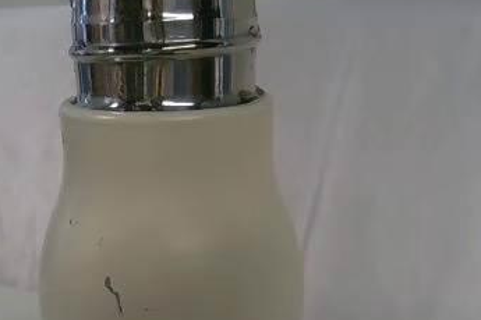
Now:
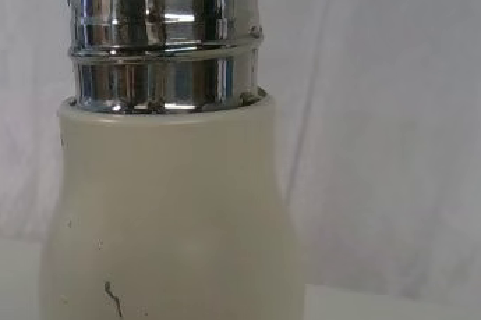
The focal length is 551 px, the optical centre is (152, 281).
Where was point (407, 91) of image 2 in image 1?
[406, 184]
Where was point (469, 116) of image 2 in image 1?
[461, 209]
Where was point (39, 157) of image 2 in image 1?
hidden
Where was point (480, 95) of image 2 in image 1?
[471, 191]
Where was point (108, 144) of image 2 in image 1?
moved
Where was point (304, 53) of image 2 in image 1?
[314, 147]
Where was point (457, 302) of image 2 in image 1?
out of view
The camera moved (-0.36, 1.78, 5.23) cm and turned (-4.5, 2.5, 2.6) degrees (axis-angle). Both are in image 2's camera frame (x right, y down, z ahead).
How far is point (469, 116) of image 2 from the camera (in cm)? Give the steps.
Match in image 1: (461, 209)
Lens distortion: small
Corrected for the turn = (461, 209) rotated by (4.5, -2.5, -2.6) degrees = (430, 153)
Parallax in x = 430 - 469 = -39 px
Pixels from centre = 430 - 152 = 278 px
Depth = (focal length · move right - pixels from centre · move ahead) / parallax = (551 · (-0.36) - 278 · 5.23) / (-39) = (-198.36 - 1453.94) / (-39) = -1652.3 / (-39) = 42.4 cm
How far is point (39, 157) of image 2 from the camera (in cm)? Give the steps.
Match in image 1: hidden, so can't triangulate
Depth by eye ≈ 59.0 cm
